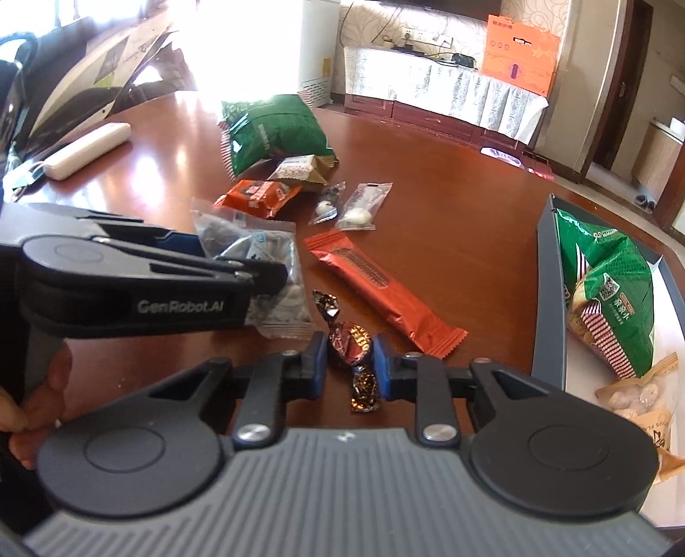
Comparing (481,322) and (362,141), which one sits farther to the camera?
(362,141)

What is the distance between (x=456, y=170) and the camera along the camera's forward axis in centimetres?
40.1

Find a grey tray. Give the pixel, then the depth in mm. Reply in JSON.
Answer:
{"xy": [550, 308], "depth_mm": 191}

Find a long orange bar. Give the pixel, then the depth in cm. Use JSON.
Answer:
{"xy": [376, 279], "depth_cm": 21.7}

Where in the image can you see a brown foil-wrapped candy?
[349, 347]

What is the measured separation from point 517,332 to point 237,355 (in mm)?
190

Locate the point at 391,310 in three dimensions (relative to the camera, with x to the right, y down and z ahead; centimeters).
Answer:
(2.6, 2.8, 19.6)

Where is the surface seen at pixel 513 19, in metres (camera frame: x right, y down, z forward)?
(1.085, -1.635, 1.403)

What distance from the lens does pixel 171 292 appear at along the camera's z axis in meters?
0.089

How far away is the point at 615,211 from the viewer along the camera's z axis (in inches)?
62.10

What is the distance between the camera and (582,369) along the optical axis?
0.172 meters

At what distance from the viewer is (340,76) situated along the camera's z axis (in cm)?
215.1

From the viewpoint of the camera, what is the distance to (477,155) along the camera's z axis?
46.8 cm

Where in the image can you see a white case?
(85,148)

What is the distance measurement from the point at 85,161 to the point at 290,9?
1.774 metres

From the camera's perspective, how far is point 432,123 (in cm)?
178.6

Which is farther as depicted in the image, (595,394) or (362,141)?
(362,141)

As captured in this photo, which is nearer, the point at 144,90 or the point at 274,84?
the point at 144,90

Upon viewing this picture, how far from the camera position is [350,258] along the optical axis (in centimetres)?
23.3

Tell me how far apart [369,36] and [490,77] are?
3.371ft

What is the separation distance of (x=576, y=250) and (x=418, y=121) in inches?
73.41
